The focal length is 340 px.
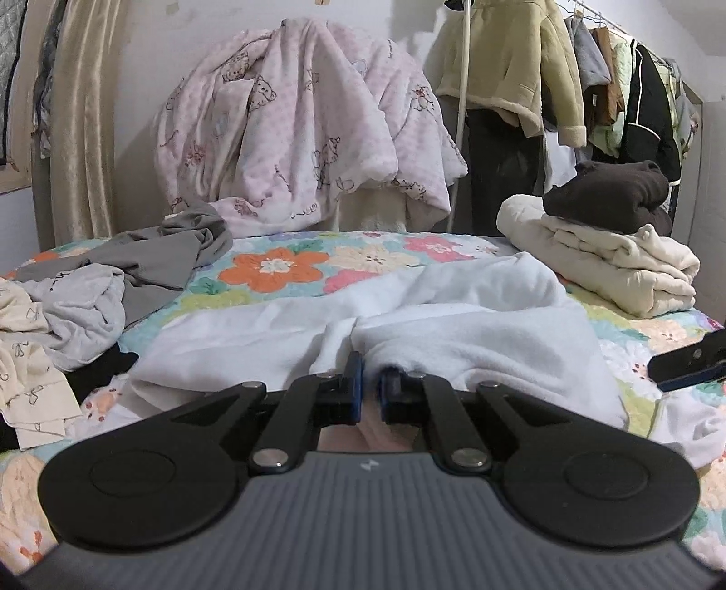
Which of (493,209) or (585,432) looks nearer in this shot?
(585,432)

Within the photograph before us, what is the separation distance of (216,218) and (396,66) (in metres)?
0.688

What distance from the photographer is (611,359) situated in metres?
0.338

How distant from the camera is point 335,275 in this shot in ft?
1.680

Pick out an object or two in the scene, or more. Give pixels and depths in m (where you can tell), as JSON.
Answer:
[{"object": "bed", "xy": [282, 268], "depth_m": 0.535}, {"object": "white garment", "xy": [454, 313]}]

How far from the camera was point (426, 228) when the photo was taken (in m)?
1.002

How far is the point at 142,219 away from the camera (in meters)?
1.105

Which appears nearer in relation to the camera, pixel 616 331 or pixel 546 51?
pixel 616 331

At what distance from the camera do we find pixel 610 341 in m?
0.375

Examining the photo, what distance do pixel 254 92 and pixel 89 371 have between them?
2.374ft

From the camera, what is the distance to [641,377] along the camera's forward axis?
29.7cm

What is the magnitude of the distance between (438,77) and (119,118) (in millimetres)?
1317

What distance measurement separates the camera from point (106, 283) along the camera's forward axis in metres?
0.335

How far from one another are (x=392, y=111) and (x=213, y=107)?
495mm

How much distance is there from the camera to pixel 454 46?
3.448ft

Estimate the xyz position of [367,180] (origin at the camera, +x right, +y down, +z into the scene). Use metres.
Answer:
(0.001, -0.236, 0.761)

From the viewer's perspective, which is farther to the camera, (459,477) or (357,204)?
(357,204)

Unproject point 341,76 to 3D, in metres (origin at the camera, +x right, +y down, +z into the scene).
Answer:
(-0.062, -0.496, 0.708)
